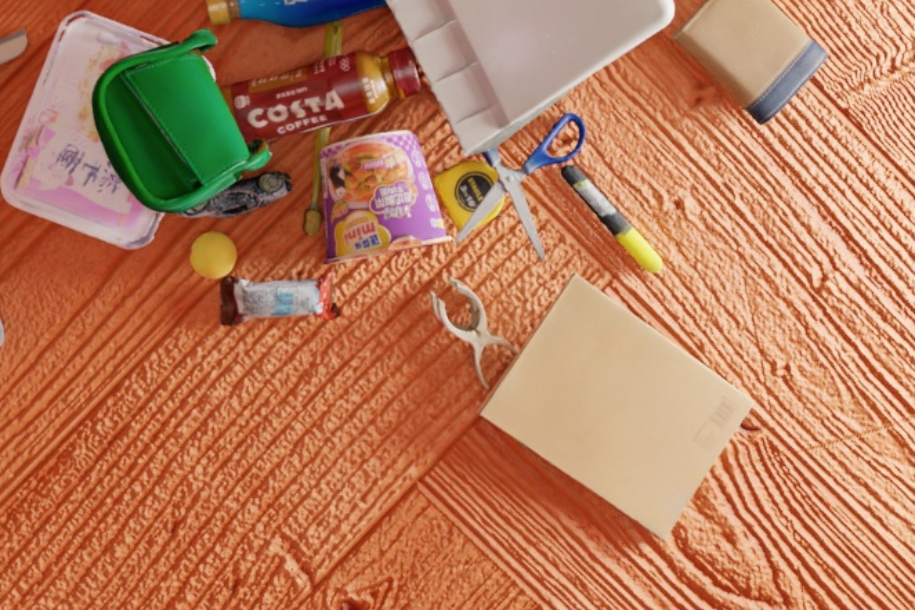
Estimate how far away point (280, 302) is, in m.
1.084
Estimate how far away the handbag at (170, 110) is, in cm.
101.6
